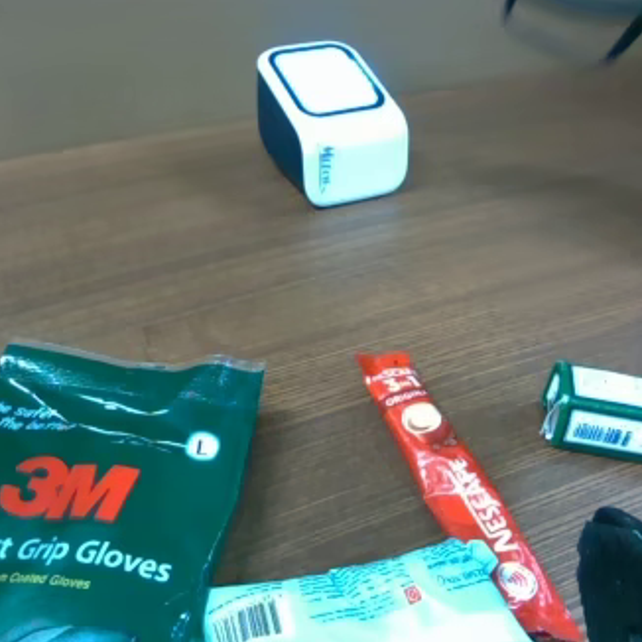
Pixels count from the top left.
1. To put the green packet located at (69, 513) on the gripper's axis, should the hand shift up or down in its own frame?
down
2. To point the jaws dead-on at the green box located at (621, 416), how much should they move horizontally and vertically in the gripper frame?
right: 16.3cm; down: 9.0cm
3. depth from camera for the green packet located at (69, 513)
roughly 25.4cm
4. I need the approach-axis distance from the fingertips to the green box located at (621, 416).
roughly 16.4cm
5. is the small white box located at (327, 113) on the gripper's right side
yes
